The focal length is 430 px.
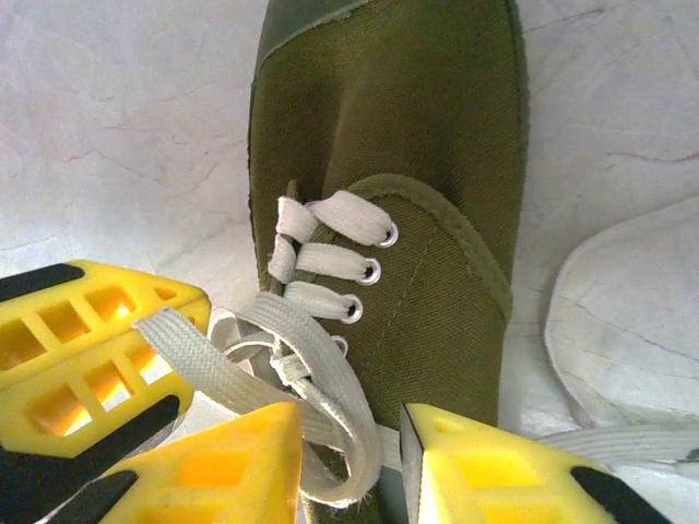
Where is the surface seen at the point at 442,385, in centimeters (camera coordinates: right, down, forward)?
(2.7, 3.4, 11.7)

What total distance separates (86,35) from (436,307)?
0.854 feet

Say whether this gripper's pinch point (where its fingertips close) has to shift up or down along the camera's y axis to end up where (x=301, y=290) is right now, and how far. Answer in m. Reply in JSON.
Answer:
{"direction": "up", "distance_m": 0.027}

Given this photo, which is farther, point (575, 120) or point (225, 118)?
point (225, 118)

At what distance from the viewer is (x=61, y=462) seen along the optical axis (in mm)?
86

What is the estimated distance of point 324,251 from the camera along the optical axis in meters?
0.123

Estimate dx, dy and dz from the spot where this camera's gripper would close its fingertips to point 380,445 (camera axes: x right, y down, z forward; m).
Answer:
(0.008, 0.014, 0.022)

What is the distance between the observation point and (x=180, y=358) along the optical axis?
102mm

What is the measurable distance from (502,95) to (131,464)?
4.75 inches

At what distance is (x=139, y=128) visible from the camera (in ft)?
0.777

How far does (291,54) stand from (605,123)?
0.349 ft

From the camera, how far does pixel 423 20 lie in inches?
4.73

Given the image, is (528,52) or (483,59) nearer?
(483,59)

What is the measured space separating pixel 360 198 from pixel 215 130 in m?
0.123

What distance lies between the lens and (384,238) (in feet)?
0.396

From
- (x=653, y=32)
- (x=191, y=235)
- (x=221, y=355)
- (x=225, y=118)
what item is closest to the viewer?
(x=221, y=355)

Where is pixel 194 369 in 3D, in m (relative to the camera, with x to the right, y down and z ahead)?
(-0.035, 0.025, 0.101)

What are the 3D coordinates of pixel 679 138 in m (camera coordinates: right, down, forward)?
(0.101, -0.038, 0.128)

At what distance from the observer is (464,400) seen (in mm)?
118

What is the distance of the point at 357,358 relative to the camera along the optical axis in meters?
0.120

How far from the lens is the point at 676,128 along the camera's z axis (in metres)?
0.129

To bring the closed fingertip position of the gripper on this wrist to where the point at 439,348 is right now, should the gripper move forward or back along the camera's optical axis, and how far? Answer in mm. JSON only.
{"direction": "forward", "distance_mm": 25}

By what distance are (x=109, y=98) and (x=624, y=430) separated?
0.294 m

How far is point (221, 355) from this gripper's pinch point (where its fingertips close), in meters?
0.035

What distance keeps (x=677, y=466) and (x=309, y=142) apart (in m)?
0.165

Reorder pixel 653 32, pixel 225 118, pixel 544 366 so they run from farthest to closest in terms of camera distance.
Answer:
pixel 225 118
pixel 544 366
pixel 653 32

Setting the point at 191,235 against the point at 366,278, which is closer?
the point at 366,278
